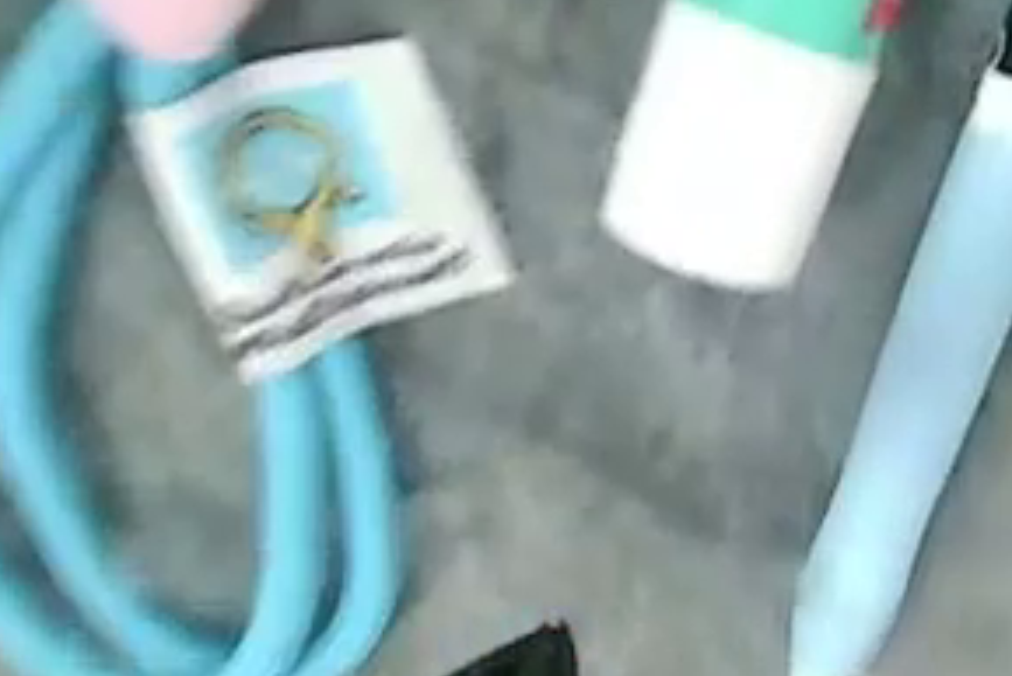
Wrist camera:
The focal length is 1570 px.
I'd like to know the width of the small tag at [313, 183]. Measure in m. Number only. 0.031
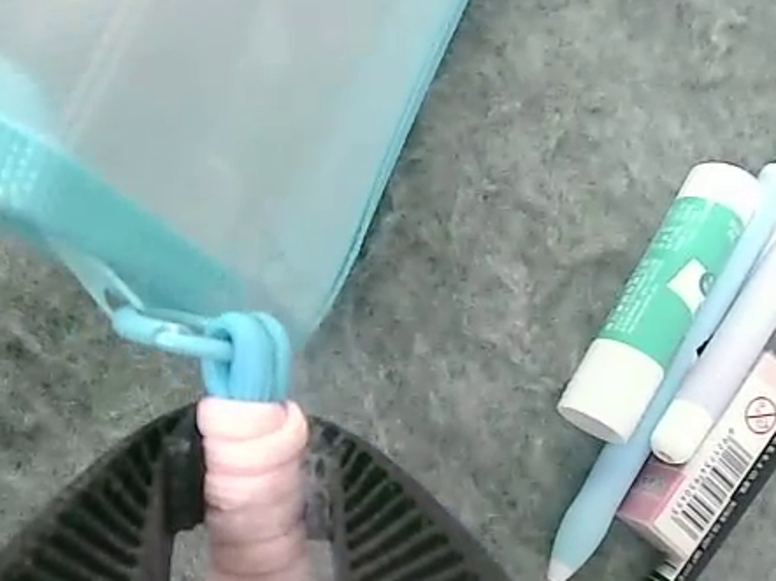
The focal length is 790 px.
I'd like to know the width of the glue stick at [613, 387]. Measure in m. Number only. 0.018
